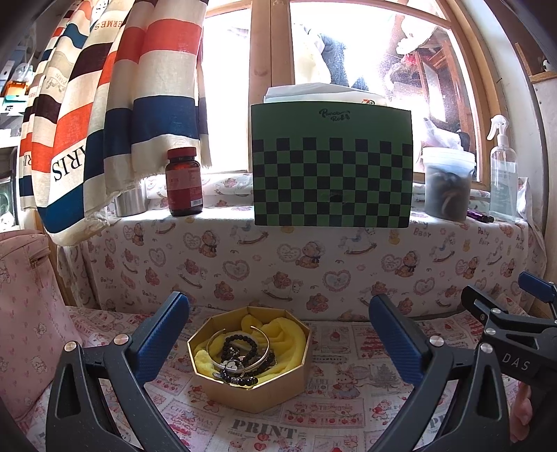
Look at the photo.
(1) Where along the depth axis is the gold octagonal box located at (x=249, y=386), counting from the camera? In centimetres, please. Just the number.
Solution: 13.3
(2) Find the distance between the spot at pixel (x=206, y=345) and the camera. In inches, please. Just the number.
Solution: 7.8
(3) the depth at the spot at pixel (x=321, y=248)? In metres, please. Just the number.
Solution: 0.255
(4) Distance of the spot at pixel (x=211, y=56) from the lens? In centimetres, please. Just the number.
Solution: 36.6
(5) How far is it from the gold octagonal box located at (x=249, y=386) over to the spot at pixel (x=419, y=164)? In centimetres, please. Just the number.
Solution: 49.0
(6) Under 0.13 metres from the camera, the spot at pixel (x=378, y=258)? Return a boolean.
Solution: false
